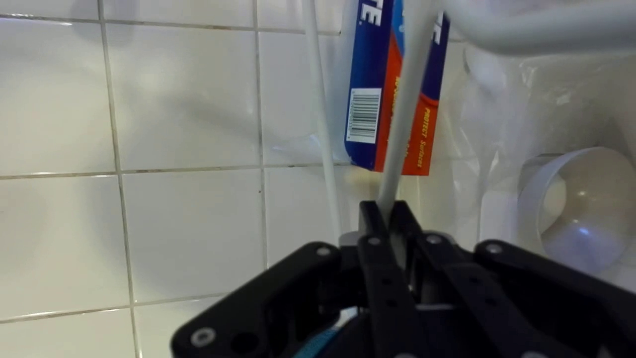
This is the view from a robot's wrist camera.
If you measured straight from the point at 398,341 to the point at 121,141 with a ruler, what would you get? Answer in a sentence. The actual distance between the point at 398,341 and the point at 121,141 is close to 27.6 cm.
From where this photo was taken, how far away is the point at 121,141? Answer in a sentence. The camera sees the point at 121,141 at a depth of 28.2 cm.
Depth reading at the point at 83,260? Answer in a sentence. In this image, the depth of the point at 83,260 is roughly 28.9 cm.
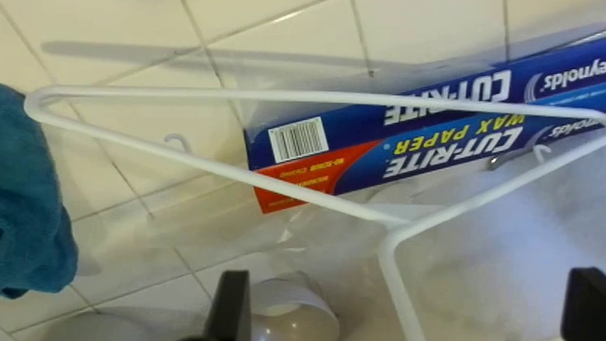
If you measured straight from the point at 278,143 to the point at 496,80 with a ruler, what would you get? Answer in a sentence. The actual distance between the point at 278,143 and the point at 496,80 is close to 17.0 cm.
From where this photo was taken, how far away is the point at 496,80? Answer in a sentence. The camera sees the point at 496,80 at a depth of 44.8 cm.
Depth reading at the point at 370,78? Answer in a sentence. In this image, the depth of the point at 370,78 is roughly 47.5 cm.
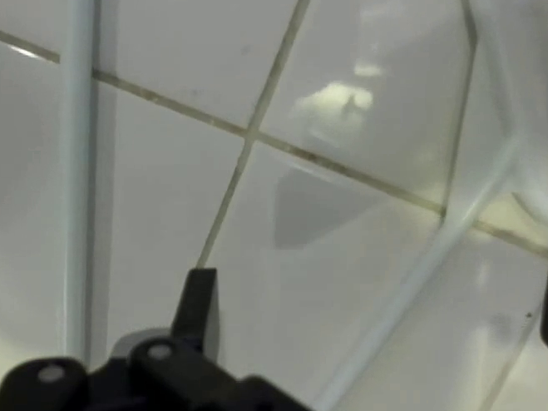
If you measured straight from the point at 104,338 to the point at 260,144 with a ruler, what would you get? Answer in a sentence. The actual distance between the point at 104,338 and the point at 260,144 is close to 7.8 cm.
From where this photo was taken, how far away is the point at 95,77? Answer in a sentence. The camera sees the point at 95,77 at a depth of 16.8 cm.
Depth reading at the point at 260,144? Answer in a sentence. In this image, the depth of the point at 260,144 is roughly 17.7 cm.
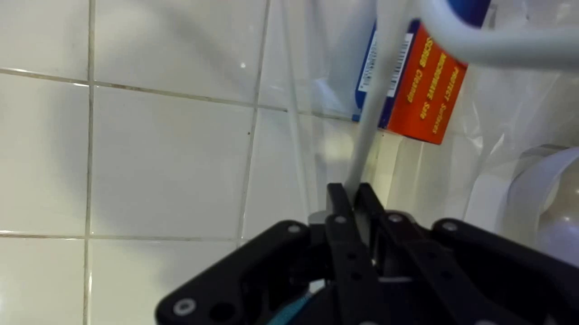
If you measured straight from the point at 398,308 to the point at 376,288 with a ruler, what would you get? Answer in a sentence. The actual distance between the point at 398,308 and the point at 376,288 is close to 0.8 cm.
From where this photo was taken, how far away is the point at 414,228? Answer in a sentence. The camera sees the point at 414,228 at a depth of 12.1 cm.
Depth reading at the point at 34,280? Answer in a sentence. In this image, the depth of the point at 34,280 is roughly 24.5 cm.
